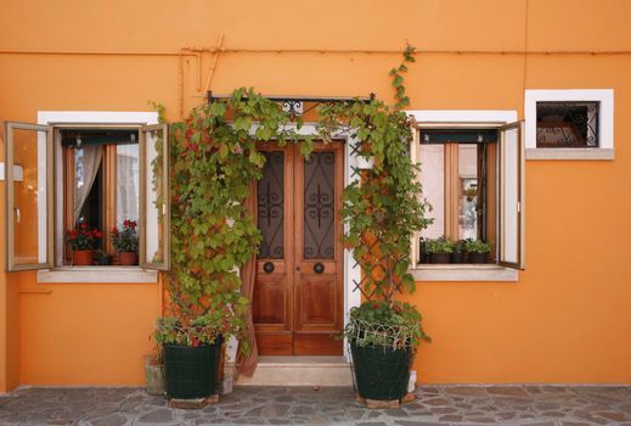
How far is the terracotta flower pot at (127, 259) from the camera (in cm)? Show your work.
Edges: (117, 258), (137, 258)
True size ≈ 21.7 cm
Size in pixels = 137 − 117 = 20 px
Focal length ≈ 620 px
Distance from the camera = focal length × true size / size in pixels = 620 × 21.7 / 20 = 672.7 cm
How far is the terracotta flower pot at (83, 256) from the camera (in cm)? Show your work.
Edges: (72, 257), (93, 257)
True size ≈ 22.6 cm
Size in pixels = 93 − 72 = 21 px
Distance from the camera = focal length × true size / size in pixels = 620 × 22.6 / 21 = 667.2 cm
